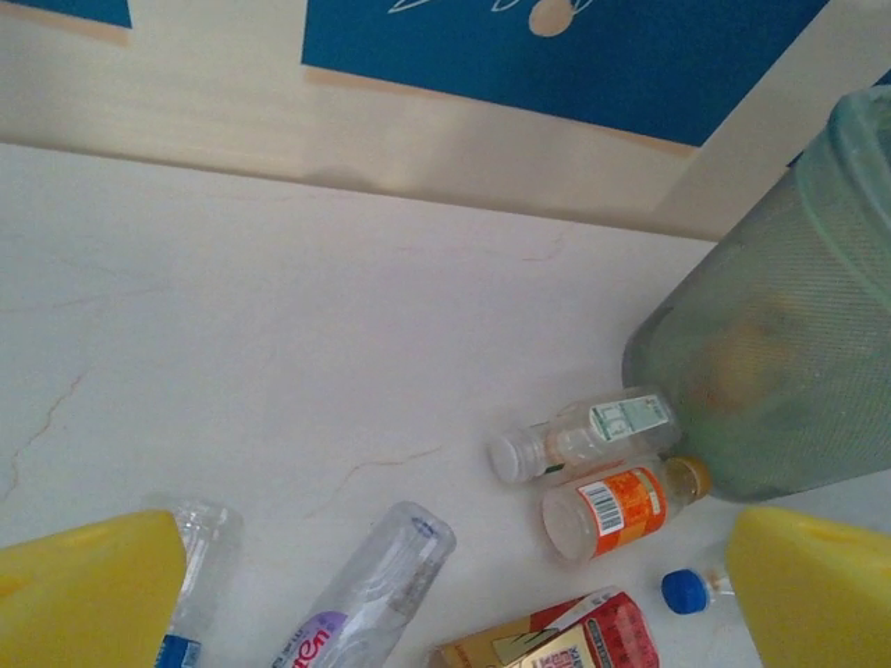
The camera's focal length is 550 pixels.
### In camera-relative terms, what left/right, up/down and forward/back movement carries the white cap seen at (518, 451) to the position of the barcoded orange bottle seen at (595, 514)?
right: 2.0 in, down: 1.6 in, back: 1.1 in

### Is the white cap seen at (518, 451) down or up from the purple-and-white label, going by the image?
up

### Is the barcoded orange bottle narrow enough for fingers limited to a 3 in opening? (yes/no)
yes

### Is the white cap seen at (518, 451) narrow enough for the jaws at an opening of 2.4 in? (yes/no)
yes

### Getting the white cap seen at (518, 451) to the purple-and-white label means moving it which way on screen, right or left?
left

